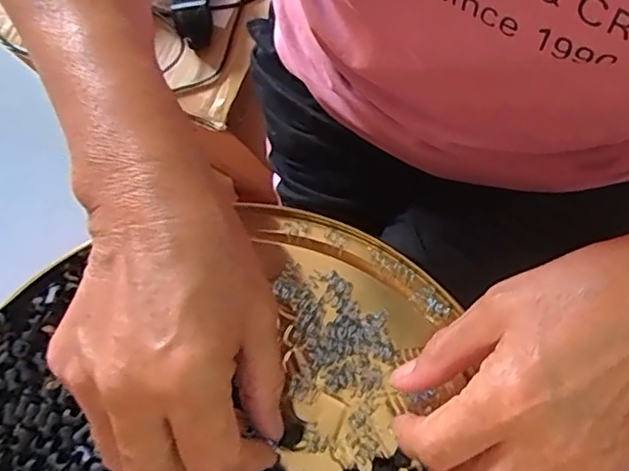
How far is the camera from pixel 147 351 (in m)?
0.237

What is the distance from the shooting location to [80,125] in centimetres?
26.7

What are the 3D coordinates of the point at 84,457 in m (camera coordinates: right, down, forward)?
(-0.106, 0.106, 0.316)

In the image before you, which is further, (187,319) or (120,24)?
(120,24)

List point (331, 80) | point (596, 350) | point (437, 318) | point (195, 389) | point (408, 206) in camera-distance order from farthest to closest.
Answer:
1. point (408, 206)
2. point (331, 80)
3. point (437, 318)
4. point (195, 389)
5. point (596, 350)

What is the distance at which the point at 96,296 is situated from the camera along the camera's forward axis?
0.261m

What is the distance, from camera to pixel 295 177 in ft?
1.673

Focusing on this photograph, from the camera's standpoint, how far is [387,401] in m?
0.304

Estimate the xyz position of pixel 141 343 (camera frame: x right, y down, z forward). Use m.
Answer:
(-0.062, 0.039, 0.239)

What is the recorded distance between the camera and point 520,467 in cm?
21.8

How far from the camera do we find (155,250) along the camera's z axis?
249mm

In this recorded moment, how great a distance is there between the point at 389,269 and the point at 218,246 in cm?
10.1

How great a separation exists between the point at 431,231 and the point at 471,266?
0.050 m

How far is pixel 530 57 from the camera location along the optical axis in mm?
238

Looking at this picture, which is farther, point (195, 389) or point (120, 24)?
point (120, 24)

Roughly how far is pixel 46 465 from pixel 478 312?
223 millimetres

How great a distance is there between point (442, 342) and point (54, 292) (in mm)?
199

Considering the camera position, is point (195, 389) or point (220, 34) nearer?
point (195, 389)

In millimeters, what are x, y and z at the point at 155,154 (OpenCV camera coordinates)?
(-63, -34, 257)

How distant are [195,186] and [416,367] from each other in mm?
125

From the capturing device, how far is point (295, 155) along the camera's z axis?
1.688 ft

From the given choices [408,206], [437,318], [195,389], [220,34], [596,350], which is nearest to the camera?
[596,350]

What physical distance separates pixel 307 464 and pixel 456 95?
20.5cm
